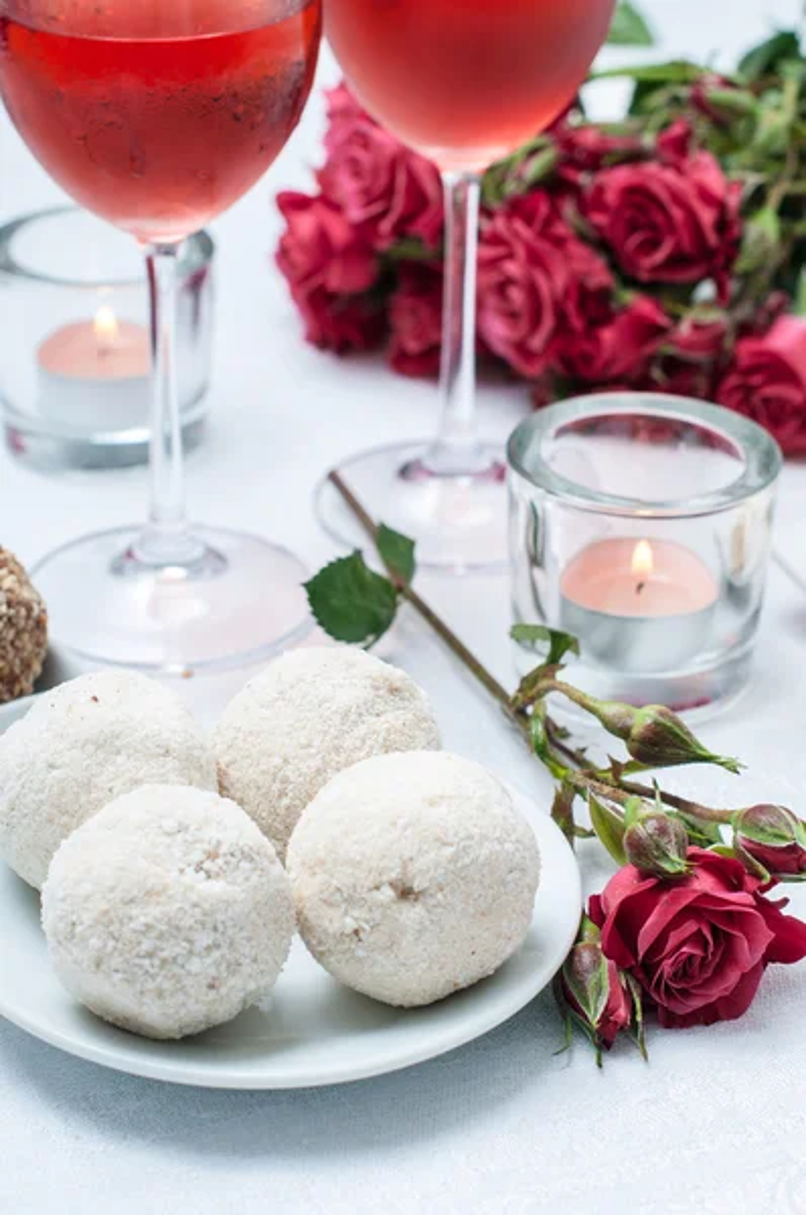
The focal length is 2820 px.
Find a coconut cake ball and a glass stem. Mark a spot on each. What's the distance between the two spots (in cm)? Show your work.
Coconut cake ball: at (414, 877), depth ≈ 55.5 cm
Glass stem: at (165, 424), depth ≈ 74.5 cm
Difference across the image ≈ 12.0 cm
Depth difference = 74.5 − 55.5 = 19.0 cm
Distance = √(difference across the image² + depth difference²) = √(12.0² + 19.0²) = 22.5 cm
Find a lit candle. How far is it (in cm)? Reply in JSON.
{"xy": [638, 604], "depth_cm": 69.2}
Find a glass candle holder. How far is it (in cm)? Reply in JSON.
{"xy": [642, 543], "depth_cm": 69.4}
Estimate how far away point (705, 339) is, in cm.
84.1
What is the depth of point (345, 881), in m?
0.558
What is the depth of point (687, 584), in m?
0.693
